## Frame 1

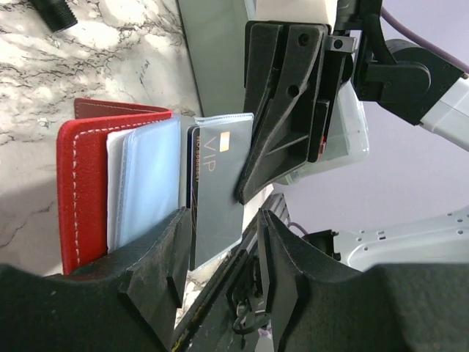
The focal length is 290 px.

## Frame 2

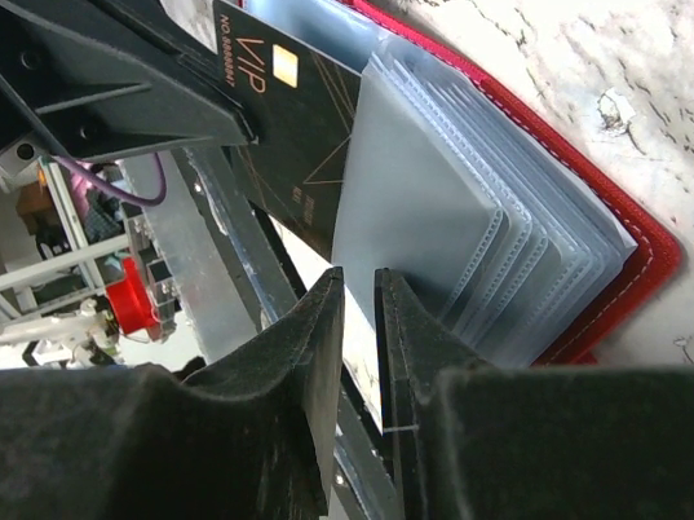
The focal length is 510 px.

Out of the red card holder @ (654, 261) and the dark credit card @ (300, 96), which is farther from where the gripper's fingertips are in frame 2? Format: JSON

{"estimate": "red card holder"}

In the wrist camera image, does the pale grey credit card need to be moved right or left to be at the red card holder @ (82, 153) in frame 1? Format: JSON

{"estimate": "left"}

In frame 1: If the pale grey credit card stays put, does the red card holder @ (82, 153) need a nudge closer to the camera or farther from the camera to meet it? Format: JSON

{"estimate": "farther"}

